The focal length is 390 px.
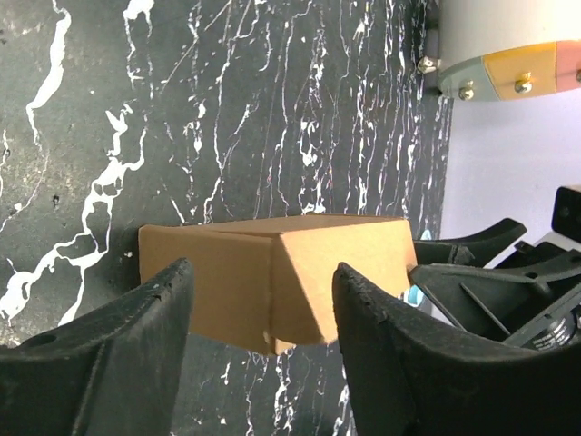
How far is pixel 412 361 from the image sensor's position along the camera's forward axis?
68 millimetres

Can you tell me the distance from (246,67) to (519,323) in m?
0.271

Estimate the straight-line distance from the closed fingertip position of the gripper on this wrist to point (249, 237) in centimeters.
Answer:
2.7

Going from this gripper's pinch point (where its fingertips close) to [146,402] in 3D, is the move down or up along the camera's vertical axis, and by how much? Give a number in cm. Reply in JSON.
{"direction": "down", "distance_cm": 2.5}

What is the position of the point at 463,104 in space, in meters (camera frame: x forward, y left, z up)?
(0.862, -0.369, 0.242)

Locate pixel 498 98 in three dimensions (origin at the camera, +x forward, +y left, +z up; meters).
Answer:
(0.683, -0.352, 0.202)

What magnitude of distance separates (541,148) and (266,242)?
0.789 meters

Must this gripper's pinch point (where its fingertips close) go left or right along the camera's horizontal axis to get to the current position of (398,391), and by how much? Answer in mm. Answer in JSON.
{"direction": "right", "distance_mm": 32}

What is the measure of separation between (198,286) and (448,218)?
0.742 m

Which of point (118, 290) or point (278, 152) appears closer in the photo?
point (118, 290)

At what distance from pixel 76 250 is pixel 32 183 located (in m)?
0.037

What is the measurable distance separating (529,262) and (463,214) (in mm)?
517

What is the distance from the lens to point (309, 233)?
185 millimetres

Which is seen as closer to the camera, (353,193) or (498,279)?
(498,279)

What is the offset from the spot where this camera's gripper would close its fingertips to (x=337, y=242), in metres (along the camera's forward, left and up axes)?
(0.057, -0.035, 0.006)

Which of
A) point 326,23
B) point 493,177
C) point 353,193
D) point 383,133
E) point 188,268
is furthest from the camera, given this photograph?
point 493,177

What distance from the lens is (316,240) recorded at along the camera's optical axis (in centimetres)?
18.8

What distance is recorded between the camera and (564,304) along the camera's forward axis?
28.7 cm

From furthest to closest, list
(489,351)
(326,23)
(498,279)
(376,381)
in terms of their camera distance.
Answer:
1. (326,23)
2. (498,279)
3. (376,381)
4. (489,351)

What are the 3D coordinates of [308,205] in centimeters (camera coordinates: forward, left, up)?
(36.5, -1.6, 1.1)

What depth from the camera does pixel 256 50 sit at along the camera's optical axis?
29.1cm

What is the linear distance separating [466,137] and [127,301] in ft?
2.864

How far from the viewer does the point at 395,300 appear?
104 mm

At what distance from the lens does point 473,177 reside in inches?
32.39

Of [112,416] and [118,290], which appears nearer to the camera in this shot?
[112,416]

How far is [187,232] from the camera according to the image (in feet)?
0.636

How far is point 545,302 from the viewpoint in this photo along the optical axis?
28.8cm
